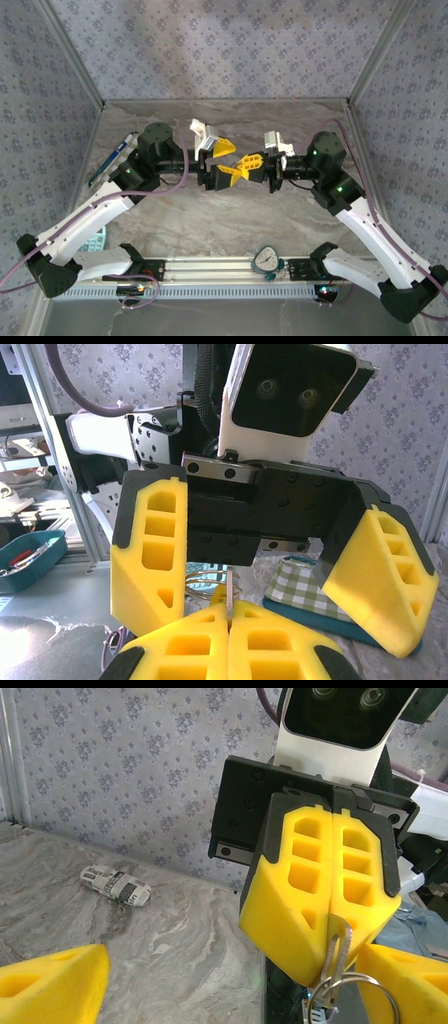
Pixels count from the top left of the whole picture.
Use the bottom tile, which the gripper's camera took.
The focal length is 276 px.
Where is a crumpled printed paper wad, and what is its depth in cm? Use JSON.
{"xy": [116, 885], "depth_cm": 59.2}
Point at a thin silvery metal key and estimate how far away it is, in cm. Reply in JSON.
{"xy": [337, 943], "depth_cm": 7.6}
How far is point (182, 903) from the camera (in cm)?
65.1
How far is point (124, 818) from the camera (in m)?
0.752
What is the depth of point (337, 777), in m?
0.144
